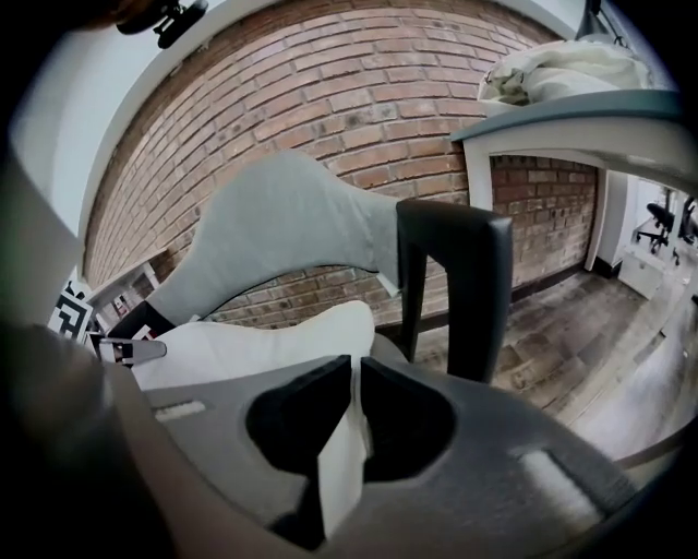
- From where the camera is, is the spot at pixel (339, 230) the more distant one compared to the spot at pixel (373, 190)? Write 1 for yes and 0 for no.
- 0
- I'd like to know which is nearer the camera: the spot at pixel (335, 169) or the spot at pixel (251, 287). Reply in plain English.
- Of the spot at pixel (251, 287) and the spot at pixel (335, 169), the one nearer the lens is the spot at pixel (251, 287).
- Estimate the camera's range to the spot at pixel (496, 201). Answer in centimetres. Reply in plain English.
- The spot at pixel (496, 201) sits 44.5 cm from the camera.
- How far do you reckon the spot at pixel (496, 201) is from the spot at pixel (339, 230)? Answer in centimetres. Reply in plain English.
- The distance from the spot at pixel (496, 201) to the spot at pixel (339, 230) is 59.4 cm.
